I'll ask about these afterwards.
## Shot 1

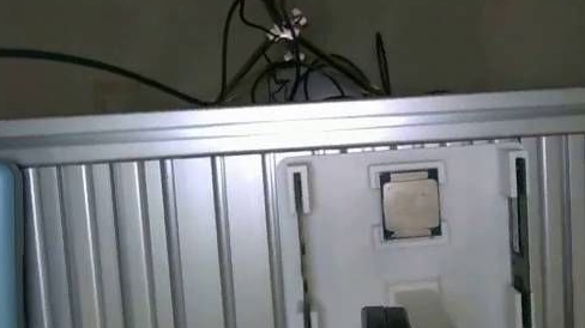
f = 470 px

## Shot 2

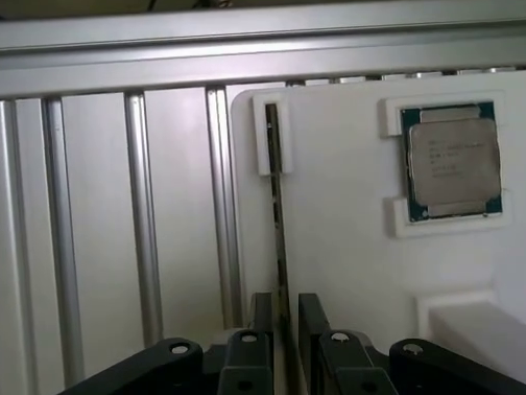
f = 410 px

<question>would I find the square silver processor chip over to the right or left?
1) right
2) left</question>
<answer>1</answer>
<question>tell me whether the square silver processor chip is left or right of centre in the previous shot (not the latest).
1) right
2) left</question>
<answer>1</answer>
